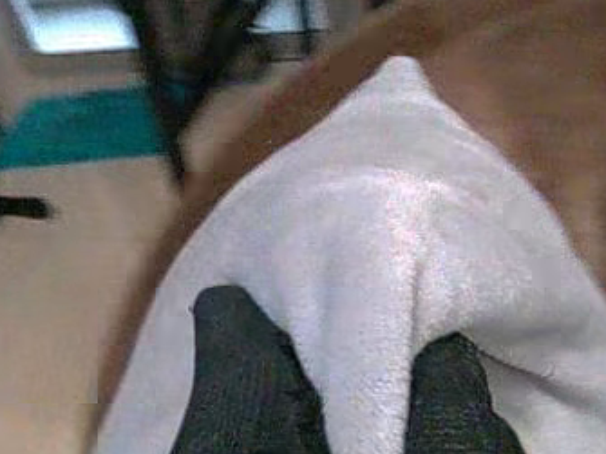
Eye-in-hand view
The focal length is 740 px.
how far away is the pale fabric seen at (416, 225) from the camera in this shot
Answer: 74 millimetres.
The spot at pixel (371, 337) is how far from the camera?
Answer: 66 millimetres.
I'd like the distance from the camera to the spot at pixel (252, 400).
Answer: 64 millimetres.
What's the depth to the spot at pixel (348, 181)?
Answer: 83 millimetres.
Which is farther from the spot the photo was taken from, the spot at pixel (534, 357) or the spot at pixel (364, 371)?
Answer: The spot at pixel (534, 357).
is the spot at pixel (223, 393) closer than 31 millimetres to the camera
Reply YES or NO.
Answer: NO.
